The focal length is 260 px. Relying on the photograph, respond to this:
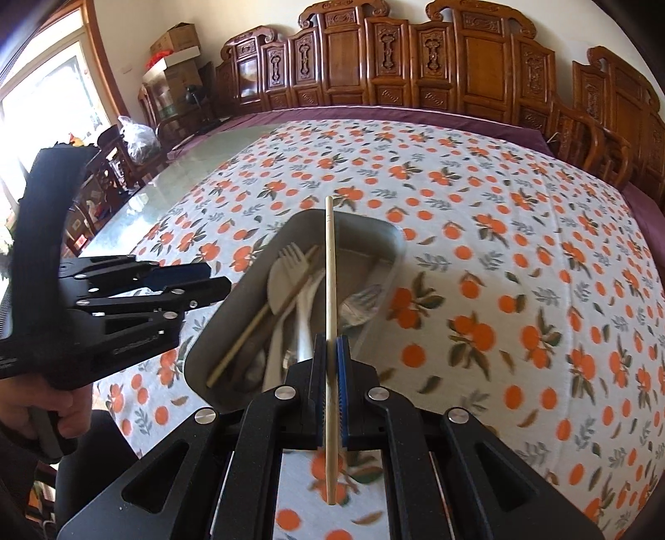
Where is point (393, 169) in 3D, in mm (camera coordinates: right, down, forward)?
(104, -185, 390)

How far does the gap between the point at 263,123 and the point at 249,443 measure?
141.0 centimetres

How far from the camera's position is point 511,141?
0.652 meters

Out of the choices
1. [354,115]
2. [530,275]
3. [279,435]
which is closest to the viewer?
[279,435]

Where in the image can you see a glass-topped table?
[200,158]

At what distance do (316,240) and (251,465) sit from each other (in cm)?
25.8

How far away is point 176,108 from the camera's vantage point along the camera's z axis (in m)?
1.246

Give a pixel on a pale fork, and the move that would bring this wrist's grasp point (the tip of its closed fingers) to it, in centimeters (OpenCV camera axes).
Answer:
[287,258], offset (-4.5, -5.9, 12.4)

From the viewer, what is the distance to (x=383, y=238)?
243 mm

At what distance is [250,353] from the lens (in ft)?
0.716

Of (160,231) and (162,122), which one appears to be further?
(162,122)

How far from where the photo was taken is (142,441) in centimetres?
17.6

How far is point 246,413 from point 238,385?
0.159m

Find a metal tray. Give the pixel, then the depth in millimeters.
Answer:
[233,308], 214 millimeters

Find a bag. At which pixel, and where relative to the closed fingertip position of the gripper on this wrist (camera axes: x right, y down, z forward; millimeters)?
[141,137], offset (-1335, -1043, 1092)

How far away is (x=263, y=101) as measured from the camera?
4.348ft

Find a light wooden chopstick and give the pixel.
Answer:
(331,270)

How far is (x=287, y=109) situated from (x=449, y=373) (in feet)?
5.189

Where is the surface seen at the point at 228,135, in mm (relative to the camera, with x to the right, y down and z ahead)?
(-362, -514, 750)

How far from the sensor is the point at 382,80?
0.949m

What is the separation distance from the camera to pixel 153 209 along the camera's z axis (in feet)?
1.629

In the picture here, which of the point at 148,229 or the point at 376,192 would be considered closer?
the point at 376,192
